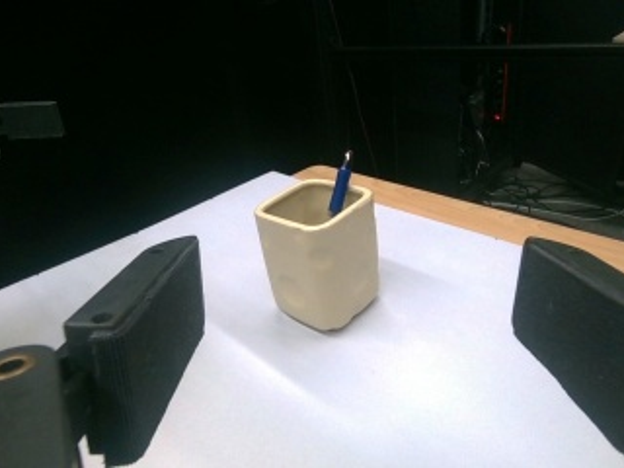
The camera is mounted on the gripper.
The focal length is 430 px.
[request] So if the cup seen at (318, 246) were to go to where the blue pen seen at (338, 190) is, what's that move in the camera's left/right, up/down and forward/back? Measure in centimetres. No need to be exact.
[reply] right: 2 cm / up: 5 cm / forward: 5 cm
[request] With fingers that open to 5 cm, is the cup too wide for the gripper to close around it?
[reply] yes
